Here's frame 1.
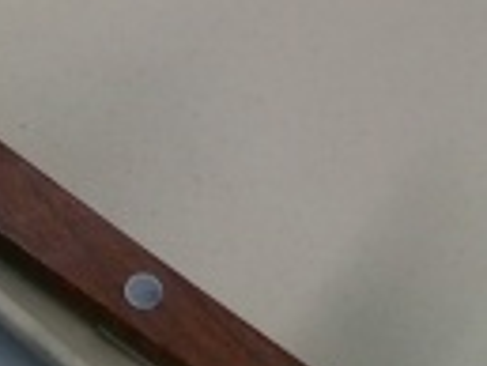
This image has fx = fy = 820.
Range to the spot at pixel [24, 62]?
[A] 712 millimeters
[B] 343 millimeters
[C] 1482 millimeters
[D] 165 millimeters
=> D
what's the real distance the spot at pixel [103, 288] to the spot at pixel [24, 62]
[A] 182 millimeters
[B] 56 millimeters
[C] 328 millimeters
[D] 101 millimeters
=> B
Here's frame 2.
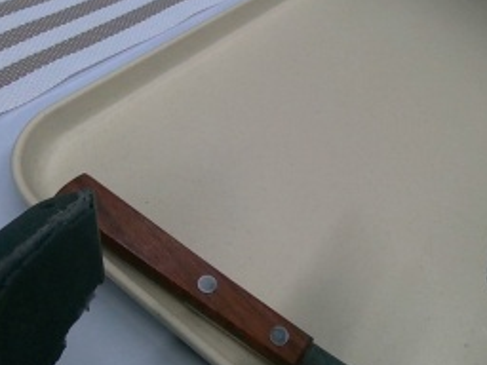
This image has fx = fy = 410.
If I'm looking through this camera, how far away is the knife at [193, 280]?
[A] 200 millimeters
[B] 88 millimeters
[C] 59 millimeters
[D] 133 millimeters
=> D
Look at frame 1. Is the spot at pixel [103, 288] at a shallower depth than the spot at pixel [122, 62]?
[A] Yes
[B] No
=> A
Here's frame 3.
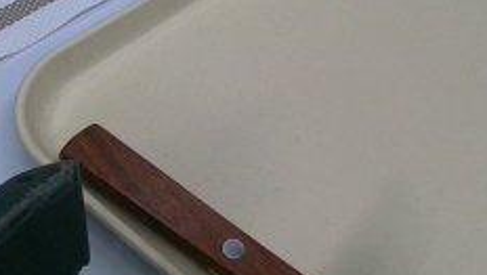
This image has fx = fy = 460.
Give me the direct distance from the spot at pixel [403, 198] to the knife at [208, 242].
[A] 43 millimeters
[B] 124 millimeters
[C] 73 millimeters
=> C
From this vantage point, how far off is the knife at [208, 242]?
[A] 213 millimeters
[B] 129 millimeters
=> B
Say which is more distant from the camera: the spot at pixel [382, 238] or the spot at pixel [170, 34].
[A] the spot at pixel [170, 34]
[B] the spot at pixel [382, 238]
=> A
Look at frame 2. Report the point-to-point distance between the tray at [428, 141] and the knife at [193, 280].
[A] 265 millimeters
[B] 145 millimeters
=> B
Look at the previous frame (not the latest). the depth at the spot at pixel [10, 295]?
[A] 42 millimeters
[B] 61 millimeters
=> B
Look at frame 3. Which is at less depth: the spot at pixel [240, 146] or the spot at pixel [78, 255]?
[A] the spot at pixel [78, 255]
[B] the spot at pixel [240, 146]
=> A
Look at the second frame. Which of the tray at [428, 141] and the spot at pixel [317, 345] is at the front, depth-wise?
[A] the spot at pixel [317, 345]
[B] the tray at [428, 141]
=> A
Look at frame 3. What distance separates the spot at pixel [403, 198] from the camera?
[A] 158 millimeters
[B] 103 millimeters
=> A
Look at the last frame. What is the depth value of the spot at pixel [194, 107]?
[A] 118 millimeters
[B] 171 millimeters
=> B
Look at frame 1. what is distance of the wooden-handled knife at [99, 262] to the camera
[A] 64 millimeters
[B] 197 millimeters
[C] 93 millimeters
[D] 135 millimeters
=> D
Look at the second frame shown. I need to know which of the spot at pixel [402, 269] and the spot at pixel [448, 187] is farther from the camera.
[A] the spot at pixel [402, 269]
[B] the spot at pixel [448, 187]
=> B
